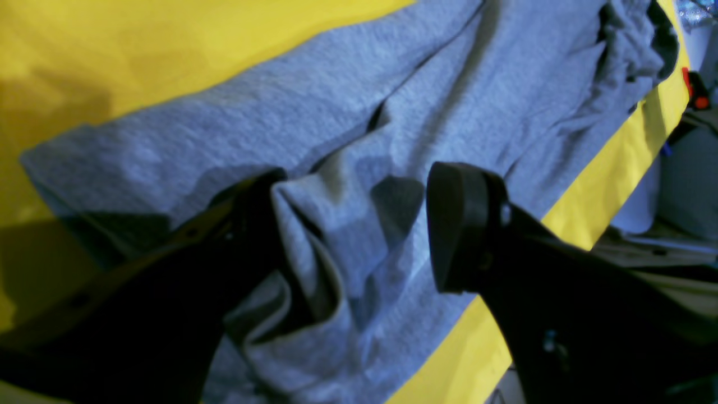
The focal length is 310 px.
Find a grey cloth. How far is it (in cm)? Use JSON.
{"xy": [489, 83], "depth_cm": 19.4}
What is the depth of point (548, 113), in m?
0.226
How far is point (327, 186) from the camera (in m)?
0.122
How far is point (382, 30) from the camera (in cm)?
16.4
